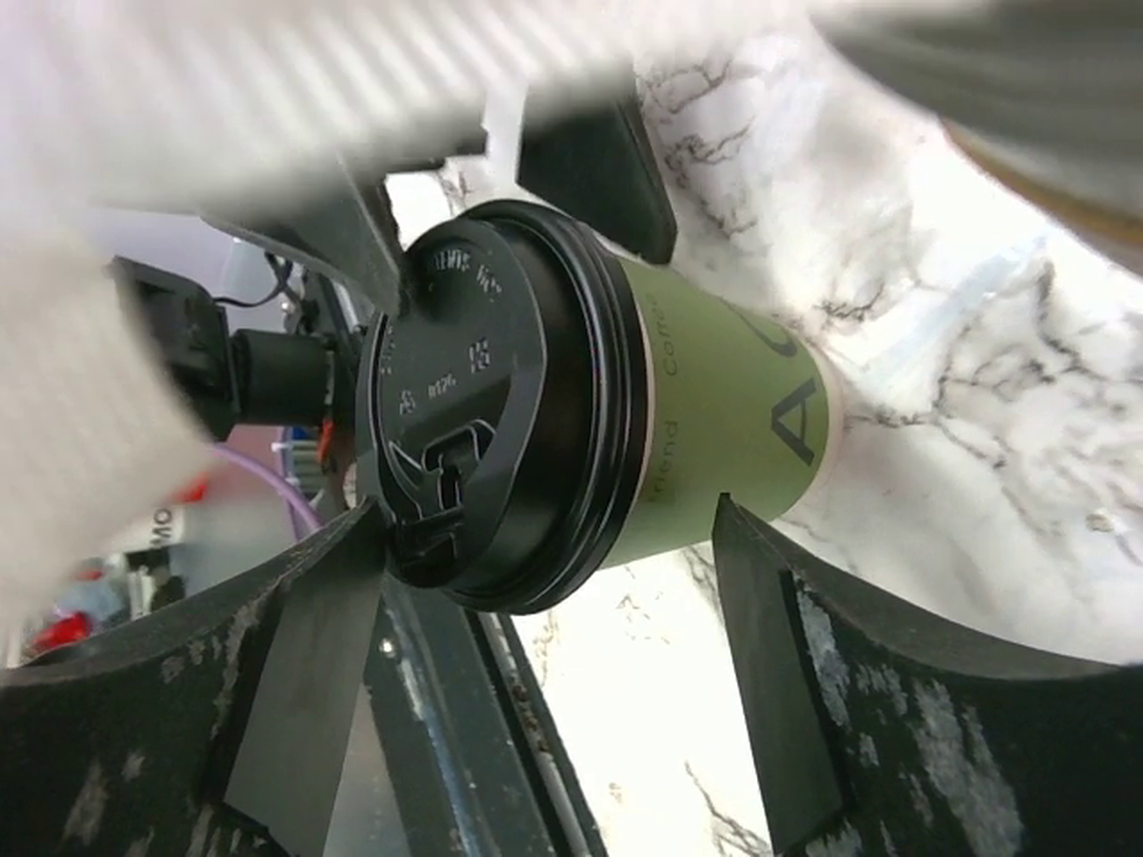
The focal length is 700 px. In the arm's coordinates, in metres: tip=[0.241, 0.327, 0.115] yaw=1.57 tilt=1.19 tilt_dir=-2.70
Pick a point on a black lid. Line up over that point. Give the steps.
Black lid: pixel (506, 391)
Where the gripper would land: (547, 524)
Gap right in the image: about 0.011 m, after correcting for the viewing angle (in raw pixels, the point is left of the landing spot)
Gap up in the image: about 0.025 m
Image right, in the arm's axes = (cos(yaw), sin(yaw)) = (cos(1.57), sin(1.57)) = (0.001, 1.000)
Image up, in the arm's axes = (-sin(yaw), cos(yaw)) = (-1.000, 0.001)
Move = gap right * image right + gap up * image up = 0.011 * (0.001, 1.000) + 0.025 * (-1.000, 0.001) = (-0.025, 0.011) m
New position = tip + move = (0.241, 0.327) + (-0.025, 0.011) = (0.216, 0.338) m
Distance to move = sqrt((-0.025)^2 + 0.011^2) = 0.027 m
Lined up to begin with (within 0.02 m)? 0.027 >= 0.02, so no
